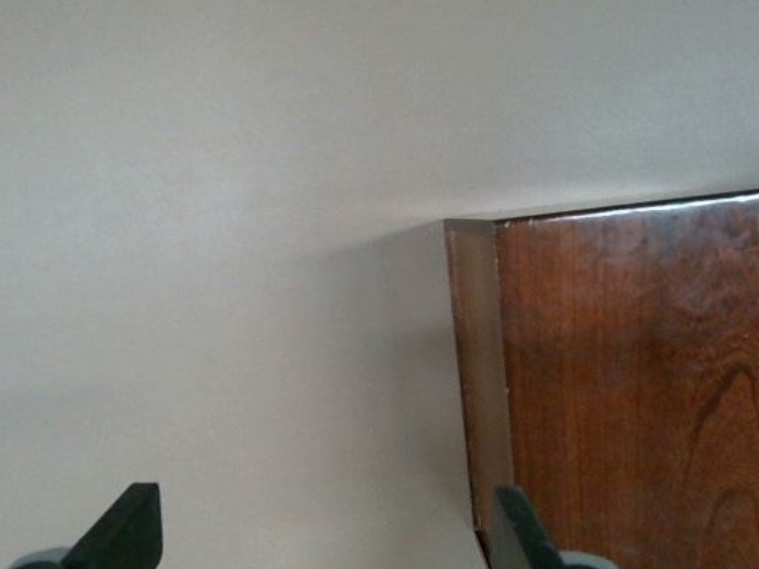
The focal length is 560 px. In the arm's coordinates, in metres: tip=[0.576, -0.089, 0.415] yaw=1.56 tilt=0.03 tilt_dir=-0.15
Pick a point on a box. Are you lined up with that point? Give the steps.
Box: pixel (659, 384)
Spot straight below the gripper: (353, 315)
Gap right in the picture ≈ 0.209 m
Gap up in the picture ≈ -0.023 m
Picture right, in the arm's axes = (cos(yaw), sin(yaw)) = (cos(1.56), sin(1.56)) = (0.011, 1.000)
Picture up, in the arm's axes = (-sin(yaw), cos(yaw)) = (-1.000, 0.011)
Move = gap right × picture right + gap up × picture up = 0.209 × (0.011, 1.000) + (-0.023) × (-1.000, 0.011) = (0.025, 0.209) m
New position = tip + move = (0.576, -0.089) + (0.025, 0.209) = (0.601, 0.120) m
Distance to move = √(0.025² + 0.209²) = 0.210 m
Lined up (within 0.02 m)? 0.210 ≥ 0.02, so no
